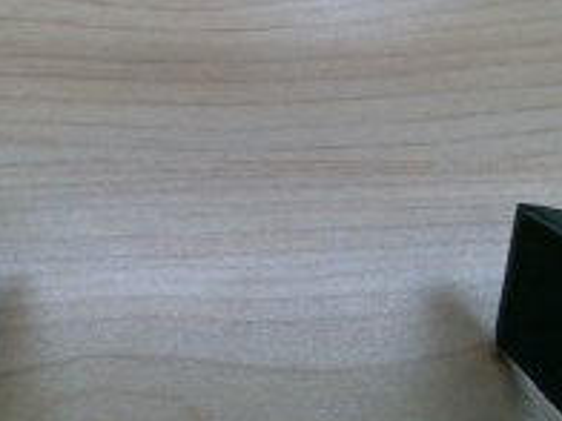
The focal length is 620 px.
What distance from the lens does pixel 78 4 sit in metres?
0.127

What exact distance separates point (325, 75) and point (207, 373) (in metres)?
0.064

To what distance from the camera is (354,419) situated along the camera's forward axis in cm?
9.9

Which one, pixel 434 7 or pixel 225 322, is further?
pixel 434 7

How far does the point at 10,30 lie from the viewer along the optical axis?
0.121m

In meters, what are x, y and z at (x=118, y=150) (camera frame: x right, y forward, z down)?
(-0.030, 0.113, -0.011)

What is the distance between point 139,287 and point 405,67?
0.070 metres

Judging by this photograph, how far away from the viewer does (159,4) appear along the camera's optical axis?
0.425 feet

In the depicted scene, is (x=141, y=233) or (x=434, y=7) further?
(x=434, y=7)

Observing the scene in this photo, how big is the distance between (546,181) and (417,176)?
0.024 meters

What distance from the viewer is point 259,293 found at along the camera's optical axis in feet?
0.345

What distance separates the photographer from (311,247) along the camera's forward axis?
0.110m

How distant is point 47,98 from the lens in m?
0.116

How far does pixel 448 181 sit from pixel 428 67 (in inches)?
1.04

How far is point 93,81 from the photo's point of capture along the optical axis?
0.119 m

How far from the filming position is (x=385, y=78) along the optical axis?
129 mm

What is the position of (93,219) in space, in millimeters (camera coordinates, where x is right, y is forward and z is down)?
(-33, 106, 2)

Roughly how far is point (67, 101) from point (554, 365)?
0.300 ft

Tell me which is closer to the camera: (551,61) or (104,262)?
(104,262)

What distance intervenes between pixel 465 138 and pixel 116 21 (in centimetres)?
7.4

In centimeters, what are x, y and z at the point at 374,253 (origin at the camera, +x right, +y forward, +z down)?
(1.6, 11.2, 0.7)
